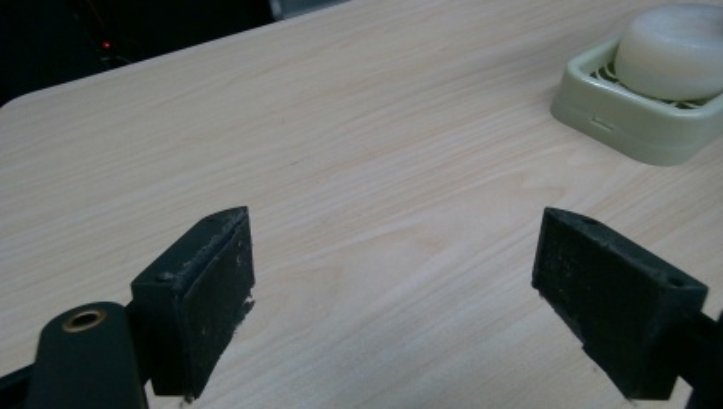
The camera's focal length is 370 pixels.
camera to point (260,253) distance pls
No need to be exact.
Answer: Approximately 0.20 m.
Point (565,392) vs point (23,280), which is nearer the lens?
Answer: Point (565,392).
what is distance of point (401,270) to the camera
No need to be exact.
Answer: Approximately 0.19 m.
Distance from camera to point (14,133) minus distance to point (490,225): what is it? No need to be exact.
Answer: Approximately 0.12 m.
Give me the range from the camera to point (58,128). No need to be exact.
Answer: Approximately 0.32 m.
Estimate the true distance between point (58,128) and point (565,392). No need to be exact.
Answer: Approximately 0.41 m.
